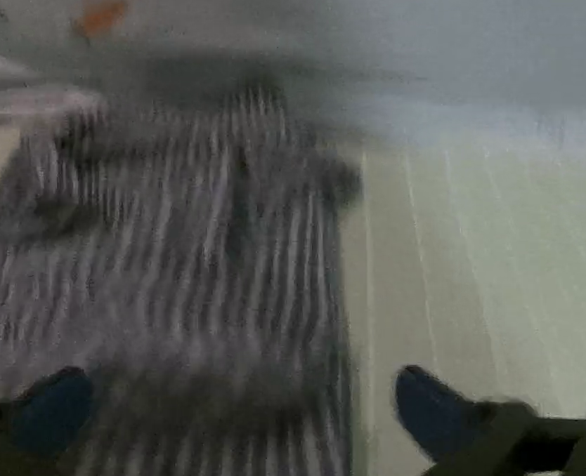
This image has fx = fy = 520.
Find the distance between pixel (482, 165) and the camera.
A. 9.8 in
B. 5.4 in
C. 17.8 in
C
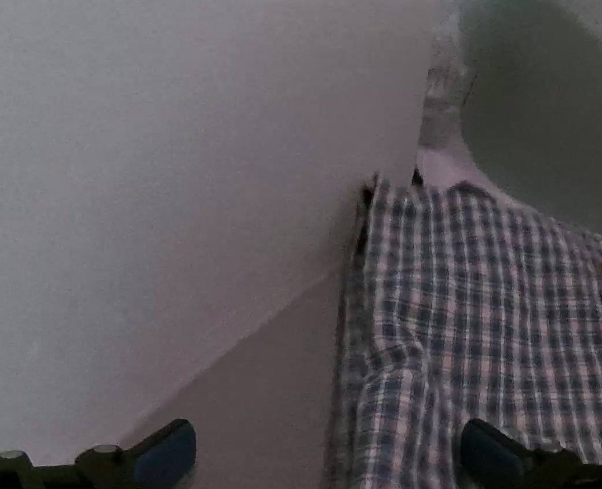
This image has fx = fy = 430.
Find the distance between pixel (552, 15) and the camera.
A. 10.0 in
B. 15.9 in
A
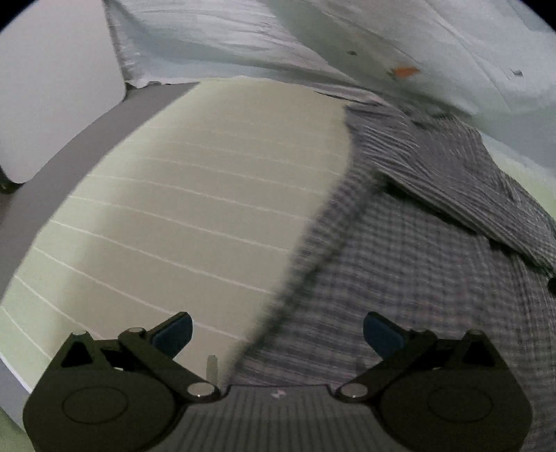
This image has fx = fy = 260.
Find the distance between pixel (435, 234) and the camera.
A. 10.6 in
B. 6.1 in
A
